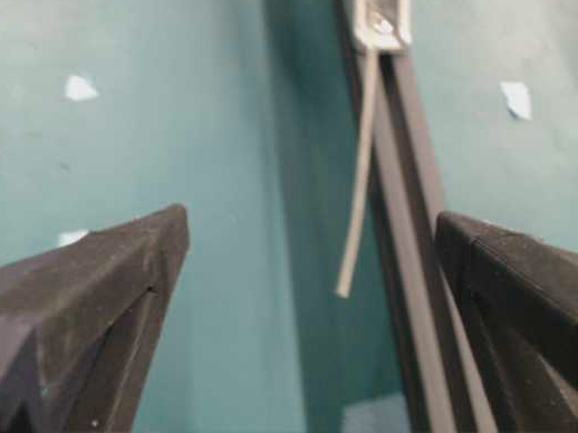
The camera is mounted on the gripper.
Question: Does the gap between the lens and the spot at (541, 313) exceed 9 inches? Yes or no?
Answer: No.

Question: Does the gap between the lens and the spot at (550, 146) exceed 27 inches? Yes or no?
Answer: No.

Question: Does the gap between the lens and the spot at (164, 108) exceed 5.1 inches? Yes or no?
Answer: Yes.

